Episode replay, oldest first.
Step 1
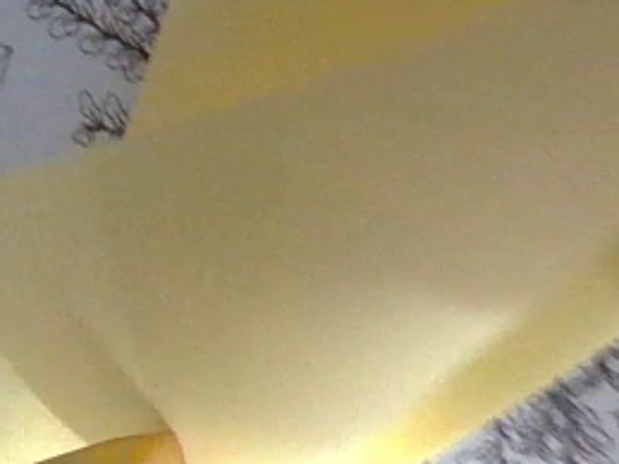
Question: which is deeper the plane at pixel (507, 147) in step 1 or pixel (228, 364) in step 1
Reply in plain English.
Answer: I think pixel (228, 364) in step 1.

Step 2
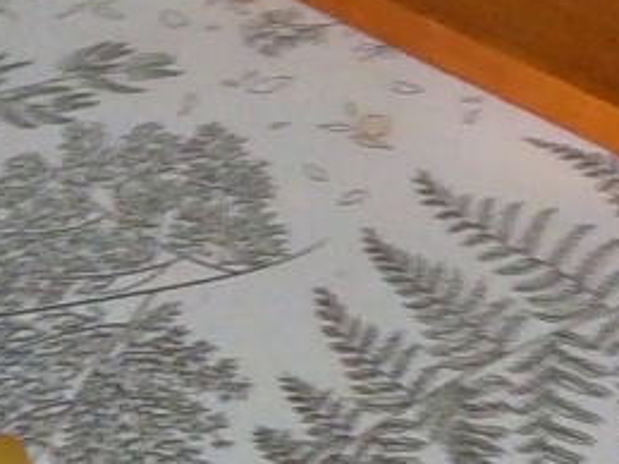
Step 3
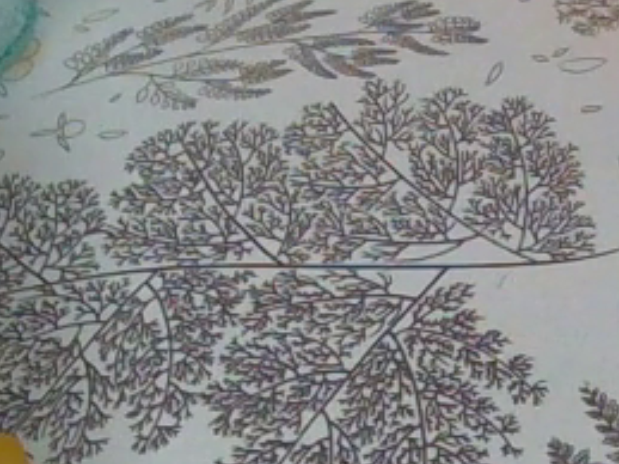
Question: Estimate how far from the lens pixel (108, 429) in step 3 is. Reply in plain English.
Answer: Pixel (108, 429) in step 3 sits about 19.1 cm away.

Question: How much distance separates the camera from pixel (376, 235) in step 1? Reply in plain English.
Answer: About 9.7 cm from the camera.

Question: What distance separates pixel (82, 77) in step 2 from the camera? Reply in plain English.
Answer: About 26.2 cm.

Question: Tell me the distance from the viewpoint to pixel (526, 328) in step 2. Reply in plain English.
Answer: 20.3 cm from the camera.

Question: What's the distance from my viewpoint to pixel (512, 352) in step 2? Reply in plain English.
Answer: About 20.1 cm.

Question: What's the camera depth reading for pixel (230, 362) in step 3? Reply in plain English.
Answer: Depth: 19.3 cm.

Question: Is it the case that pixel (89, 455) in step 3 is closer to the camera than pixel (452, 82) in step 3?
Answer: Yes.

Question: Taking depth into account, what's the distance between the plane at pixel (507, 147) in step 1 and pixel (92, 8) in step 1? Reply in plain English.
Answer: It's about 5.8 cm.

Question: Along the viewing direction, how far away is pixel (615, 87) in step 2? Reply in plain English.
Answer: Around 21.0 cm.

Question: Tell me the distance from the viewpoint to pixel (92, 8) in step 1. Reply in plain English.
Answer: Pixel (92, 8) in step 1 sits about 11.9 cm away.

